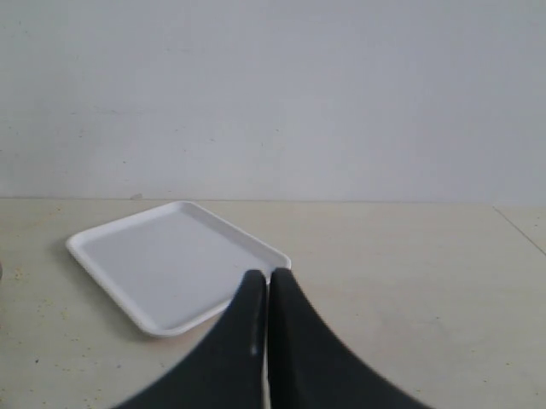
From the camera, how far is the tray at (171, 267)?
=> 52.0 centimetres.
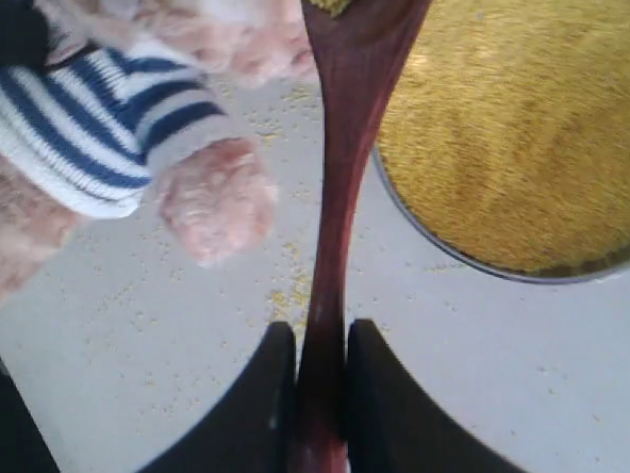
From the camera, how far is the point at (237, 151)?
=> 21.1 centimetres.
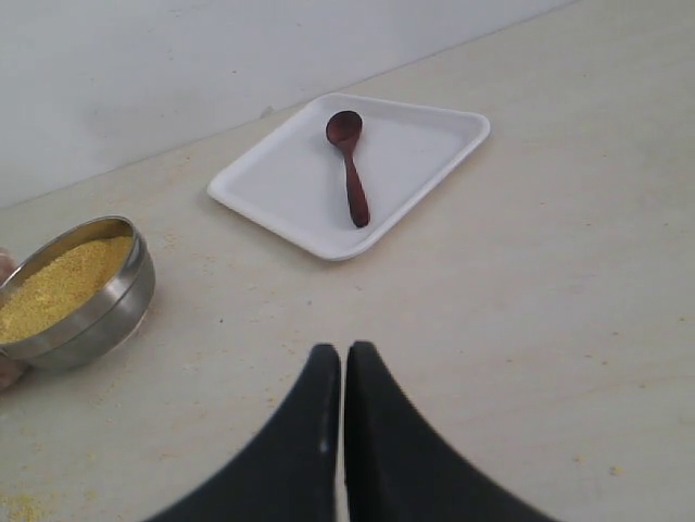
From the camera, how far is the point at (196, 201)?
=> 59.4 centimetres.
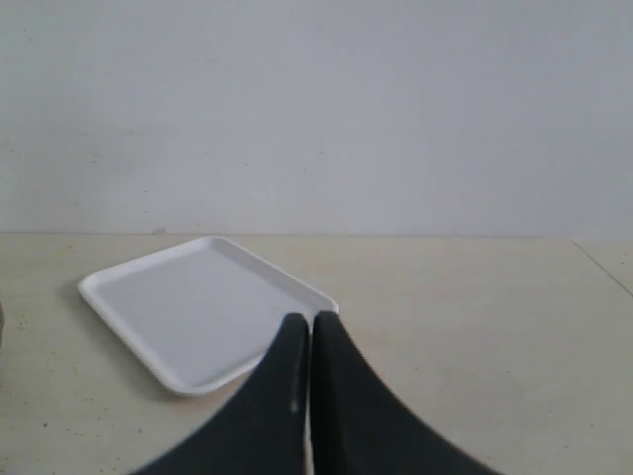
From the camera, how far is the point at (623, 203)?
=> 68.6 centimetres.
